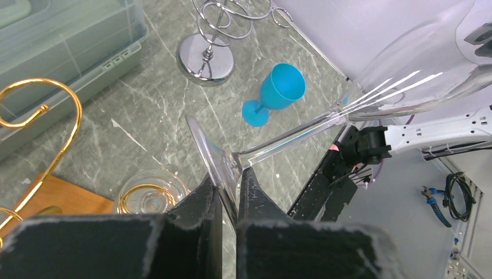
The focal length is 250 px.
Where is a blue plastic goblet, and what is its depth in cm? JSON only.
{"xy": [284, 83], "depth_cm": 55.6}
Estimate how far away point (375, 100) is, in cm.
14.5
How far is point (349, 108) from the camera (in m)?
0.148
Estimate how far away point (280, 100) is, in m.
0.505
